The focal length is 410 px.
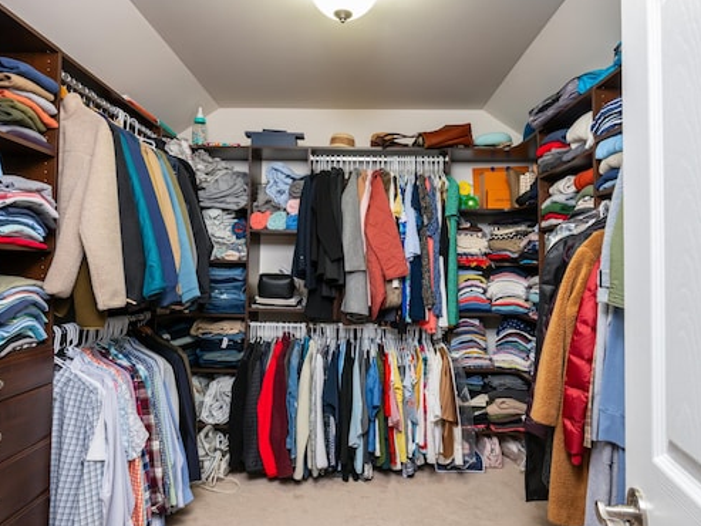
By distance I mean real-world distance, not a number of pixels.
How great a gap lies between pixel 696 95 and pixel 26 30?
189 cm

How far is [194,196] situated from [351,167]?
3.69 feet

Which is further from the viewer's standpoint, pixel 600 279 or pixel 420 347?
pixel 420 347

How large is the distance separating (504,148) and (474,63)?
23.9 inches

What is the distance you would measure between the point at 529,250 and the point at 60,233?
93.9 inches

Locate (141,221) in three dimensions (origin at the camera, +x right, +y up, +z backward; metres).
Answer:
(-0.85, 0.17, -1.66)

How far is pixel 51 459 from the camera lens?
1.48 m

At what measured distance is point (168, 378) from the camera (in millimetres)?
2003

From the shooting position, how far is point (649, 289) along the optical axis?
1.94 feet

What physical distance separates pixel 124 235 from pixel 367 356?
1.52 meters

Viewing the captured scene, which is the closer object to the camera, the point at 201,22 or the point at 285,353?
the point at 201,22

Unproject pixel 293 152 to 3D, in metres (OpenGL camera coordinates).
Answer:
(-0.39, 0.75, -2.81)

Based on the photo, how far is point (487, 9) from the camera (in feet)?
6.28

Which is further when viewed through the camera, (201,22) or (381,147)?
(381,147)

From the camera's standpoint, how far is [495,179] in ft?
9.25

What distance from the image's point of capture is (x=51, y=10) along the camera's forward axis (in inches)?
67.4

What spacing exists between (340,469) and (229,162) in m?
2.20

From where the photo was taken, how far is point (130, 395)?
168 centimetres

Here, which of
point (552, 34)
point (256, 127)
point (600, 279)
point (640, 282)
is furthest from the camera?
point (256, 127)

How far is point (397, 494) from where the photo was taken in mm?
2233

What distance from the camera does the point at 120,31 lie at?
1988 millimetres

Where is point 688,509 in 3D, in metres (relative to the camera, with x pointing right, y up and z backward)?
(0.41, -0.30, -0.48)

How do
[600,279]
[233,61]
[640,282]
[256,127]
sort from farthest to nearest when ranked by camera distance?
1. [256,127]
2. [233,61]
3. [600,279]
4. [640,282]
